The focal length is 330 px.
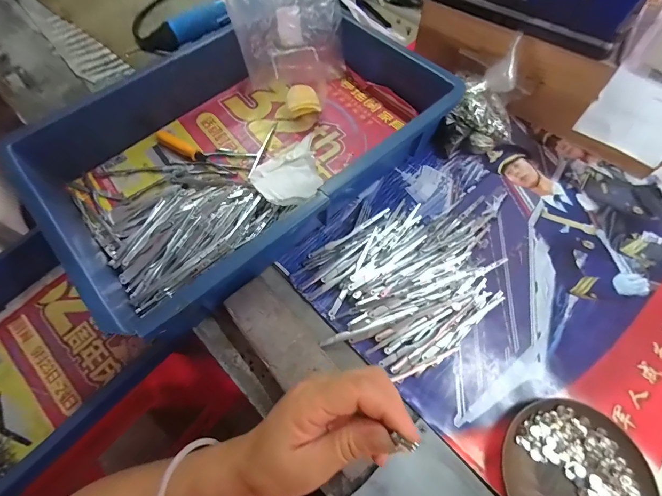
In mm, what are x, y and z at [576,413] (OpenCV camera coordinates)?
(212, 144, 287)

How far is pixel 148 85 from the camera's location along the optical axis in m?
0.42

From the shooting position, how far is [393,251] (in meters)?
0.34

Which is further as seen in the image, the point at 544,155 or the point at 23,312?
the point at 23,312

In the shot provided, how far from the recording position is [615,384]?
310mm

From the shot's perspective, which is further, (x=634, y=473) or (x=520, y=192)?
(x=520, y=192)

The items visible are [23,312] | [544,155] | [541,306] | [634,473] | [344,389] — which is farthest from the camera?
[23,312]

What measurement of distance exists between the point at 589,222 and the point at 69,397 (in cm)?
71.5

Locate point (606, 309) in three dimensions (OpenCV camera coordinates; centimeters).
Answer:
(28.0, 6.2, 33.8)

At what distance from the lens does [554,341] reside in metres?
0.32

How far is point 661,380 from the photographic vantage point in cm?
31.0

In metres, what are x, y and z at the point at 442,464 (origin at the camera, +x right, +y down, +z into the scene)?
(0.093, 0.182, 0.275)

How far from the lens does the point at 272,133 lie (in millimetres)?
434

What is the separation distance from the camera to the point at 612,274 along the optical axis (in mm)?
354

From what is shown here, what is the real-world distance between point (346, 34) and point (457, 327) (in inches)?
15.67

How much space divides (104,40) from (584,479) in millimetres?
946

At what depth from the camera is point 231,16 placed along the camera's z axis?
400 mm

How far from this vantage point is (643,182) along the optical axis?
406 millimetres

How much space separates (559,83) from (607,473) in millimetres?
397

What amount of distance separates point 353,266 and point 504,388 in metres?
0.18

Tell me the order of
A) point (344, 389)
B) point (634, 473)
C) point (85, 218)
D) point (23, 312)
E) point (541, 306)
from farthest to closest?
point (23, 312) > point (85, 218) > point (541, 306) > point (634, 473) > point (344, 389)

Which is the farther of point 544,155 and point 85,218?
point 544,155

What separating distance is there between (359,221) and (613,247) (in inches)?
11.06
